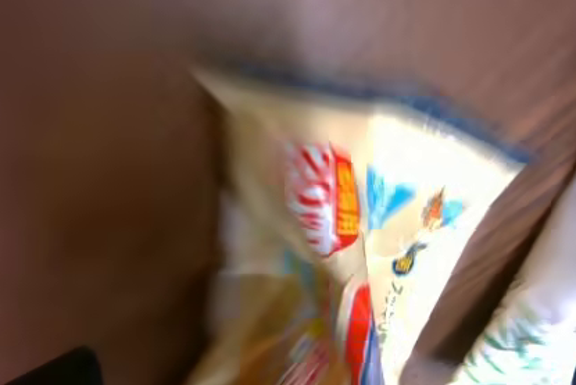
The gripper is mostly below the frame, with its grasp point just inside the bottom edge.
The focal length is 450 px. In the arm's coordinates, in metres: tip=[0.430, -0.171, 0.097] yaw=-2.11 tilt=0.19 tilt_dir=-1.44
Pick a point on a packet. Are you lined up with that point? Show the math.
Packet: pixel (343, 242)
Where the gripper would land: (301, 254)
Offset right in the picture ~ 0.013 m
Offset up in the picture ~ 0.005 m
Picture right, in the arm's axes = (cos(yaw), sin(yaw)) = (cos(-2.11), sin(-2.11)) = (-0.513, -0.858)
Picture up, in the arm's axes = (-sin(yaw), cos(yaw)) = (0.858, -0.513)
Move = offset right * picture right + offset up * picture up = 0.013 * (-0.513, -0.858) + 0.005 * (0.858, -0.513) = (-0.002, -0.014) m
New position = tip + move = (0.430, -0.171) + (-0.002, -0.014) = (0.428, -0.185) m
Distance to move = sqrt((-0.002)**2 + (-0.014)**2) = 0.014 m
Lined up (within 0.02 m)? 0.014 < 0.02, so yes
